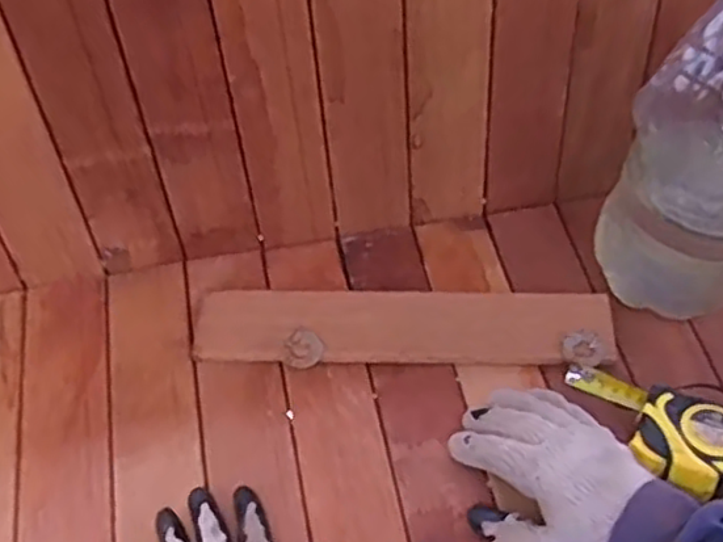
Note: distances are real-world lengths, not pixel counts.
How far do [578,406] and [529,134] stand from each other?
23.5 cm

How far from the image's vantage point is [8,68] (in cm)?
59.9

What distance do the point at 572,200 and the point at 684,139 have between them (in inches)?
8.07

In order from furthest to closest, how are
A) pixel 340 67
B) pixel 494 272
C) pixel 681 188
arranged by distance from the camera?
1. pixel 494 272
2. pixel 340 67
3. pixel 681 188

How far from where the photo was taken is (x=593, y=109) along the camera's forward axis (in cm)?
70.9

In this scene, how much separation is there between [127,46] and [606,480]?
0.438 meters

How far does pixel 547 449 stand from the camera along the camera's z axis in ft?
1.806

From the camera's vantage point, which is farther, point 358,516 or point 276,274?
point 276,274

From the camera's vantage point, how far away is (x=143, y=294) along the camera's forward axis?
713mm

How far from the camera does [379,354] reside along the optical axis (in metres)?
0.659

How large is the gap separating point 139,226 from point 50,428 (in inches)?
6.99

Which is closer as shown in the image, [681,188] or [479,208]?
[681,188]

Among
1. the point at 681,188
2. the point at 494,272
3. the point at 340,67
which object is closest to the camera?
the point at 681,188

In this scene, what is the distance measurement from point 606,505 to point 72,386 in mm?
410

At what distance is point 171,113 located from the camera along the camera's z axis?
640 millimetres

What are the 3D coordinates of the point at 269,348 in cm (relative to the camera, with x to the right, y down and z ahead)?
(-7.2, 6.2, 66.4)

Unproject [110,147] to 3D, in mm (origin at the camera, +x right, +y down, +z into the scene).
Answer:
(-188, -92, 653)

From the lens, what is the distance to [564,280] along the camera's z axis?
0.701 meters

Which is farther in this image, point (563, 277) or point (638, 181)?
point (563, 277)

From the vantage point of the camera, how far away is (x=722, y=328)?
0.670 meters

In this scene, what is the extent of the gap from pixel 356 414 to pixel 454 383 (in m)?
0.081

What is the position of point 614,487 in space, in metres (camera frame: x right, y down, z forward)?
(0.164, 0.140, 0.527)

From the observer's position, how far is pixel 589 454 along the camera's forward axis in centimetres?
54.3
